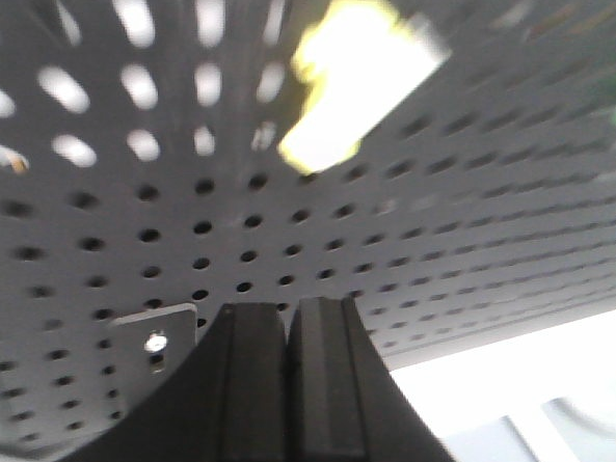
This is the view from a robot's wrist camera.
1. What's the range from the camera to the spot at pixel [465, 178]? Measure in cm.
18.8 cm.
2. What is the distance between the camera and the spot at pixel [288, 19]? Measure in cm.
12.2 cm.
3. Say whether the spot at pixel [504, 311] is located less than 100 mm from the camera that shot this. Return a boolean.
False
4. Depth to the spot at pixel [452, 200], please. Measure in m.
0.195 m.
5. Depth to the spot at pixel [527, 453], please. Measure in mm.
1203 mm.
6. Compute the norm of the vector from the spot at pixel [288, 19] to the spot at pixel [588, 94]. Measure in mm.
117 mm.
